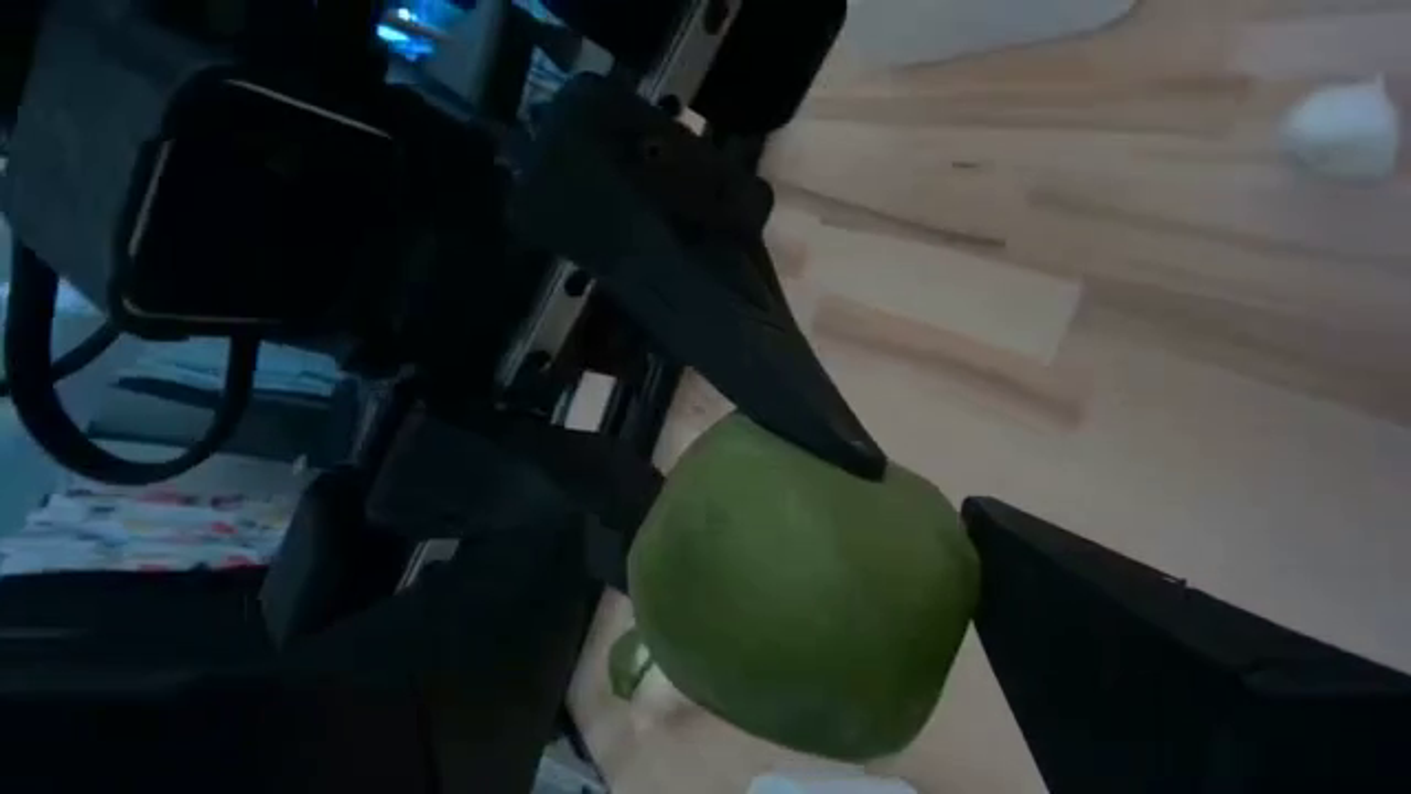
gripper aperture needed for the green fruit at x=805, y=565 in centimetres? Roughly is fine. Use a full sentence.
The green fruit at x=805, y=565 is roughly 5 cm across.
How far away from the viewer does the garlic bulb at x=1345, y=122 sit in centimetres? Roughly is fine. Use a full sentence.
The distance between the lens and the garlic bulb at x=1345, y=122 is 25 cm.
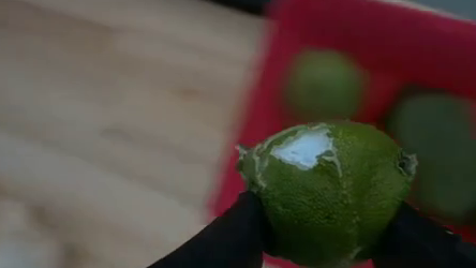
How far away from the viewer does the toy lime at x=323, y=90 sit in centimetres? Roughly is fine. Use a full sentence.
The distance between the lens and the toy lime at x=323, y=90 is 16 cm.
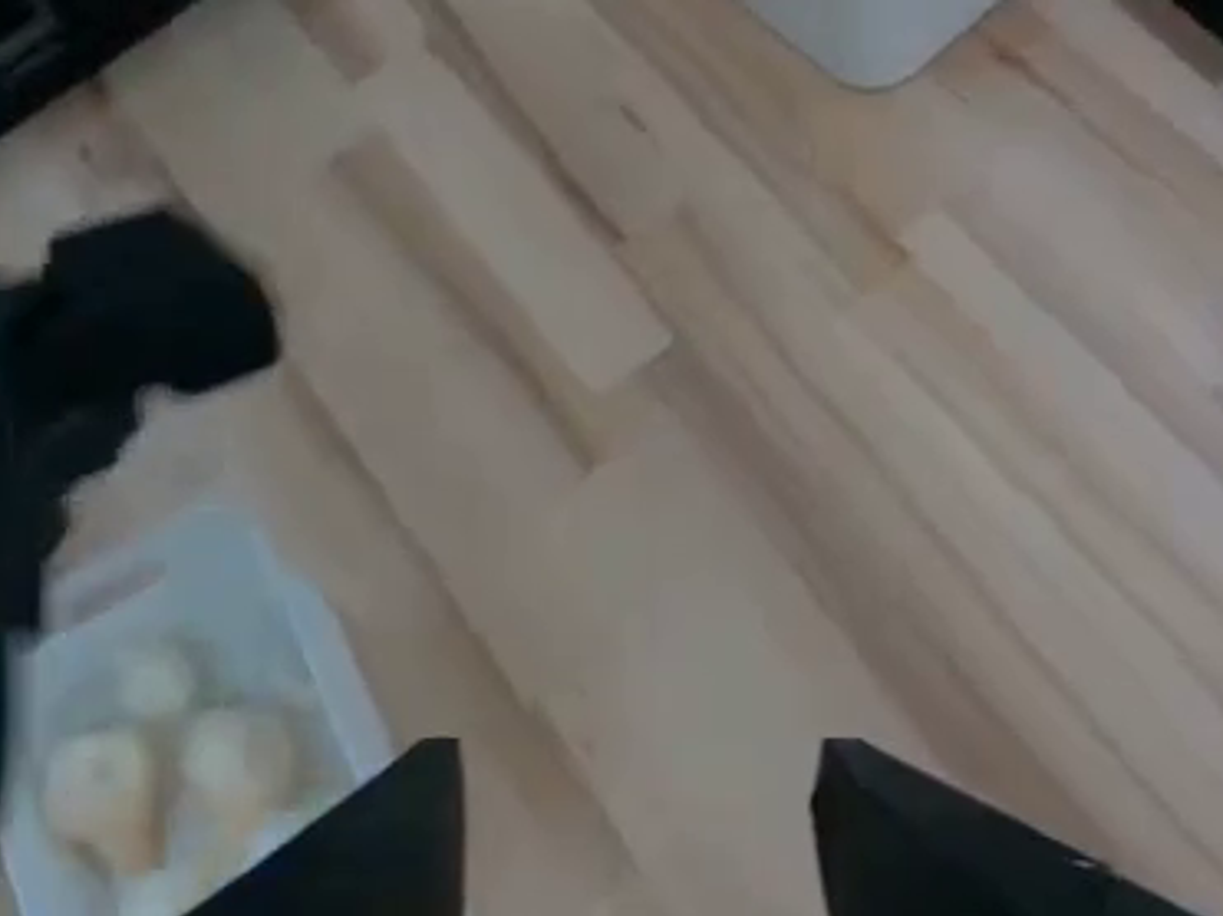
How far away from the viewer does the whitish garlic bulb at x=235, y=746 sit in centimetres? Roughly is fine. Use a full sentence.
The distance between the lens and the whitish garlic bulb at x=235, y=746 is 40 cm.
